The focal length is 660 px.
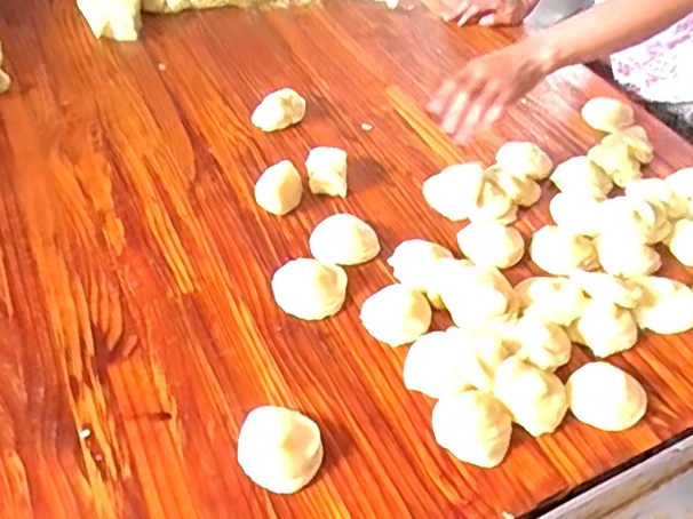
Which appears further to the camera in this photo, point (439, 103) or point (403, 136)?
point (403, 136)

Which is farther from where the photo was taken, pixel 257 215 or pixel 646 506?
pixel 257 215

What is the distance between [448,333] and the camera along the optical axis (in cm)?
75.0

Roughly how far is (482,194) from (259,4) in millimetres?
757

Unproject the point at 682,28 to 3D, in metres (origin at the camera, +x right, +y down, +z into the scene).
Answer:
(0.587, -0.405, 1.147)

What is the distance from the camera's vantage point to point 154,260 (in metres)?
0.830

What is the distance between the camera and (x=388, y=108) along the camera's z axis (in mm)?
1122

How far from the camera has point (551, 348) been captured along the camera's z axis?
2.433 feet

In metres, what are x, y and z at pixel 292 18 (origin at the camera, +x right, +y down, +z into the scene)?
(-0.116, -0.515, 1.405)

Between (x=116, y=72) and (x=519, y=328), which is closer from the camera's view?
(x=519, y=328)

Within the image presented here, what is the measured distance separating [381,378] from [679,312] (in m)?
0.388

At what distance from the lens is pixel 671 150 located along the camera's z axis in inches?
44.33

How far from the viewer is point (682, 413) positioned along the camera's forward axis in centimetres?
72.2

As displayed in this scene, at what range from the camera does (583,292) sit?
806 mm

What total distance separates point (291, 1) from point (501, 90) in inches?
28.24

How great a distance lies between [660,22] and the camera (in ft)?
2.982

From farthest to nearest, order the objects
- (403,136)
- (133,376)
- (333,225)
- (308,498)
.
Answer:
(403,136) > (333,225) > (133,376) > (308,498)

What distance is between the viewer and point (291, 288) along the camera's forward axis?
2.623 feet

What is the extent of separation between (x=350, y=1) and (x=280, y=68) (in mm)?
294

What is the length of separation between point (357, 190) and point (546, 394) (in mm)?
415

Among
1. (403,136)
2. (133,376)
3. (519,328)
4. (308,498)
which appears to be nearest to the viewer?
(308,498)

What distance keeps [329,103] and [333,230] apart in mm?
350

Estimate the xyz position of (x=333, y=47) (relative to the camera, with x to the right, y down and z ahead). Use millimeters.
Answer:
(-26, -424, 1311)
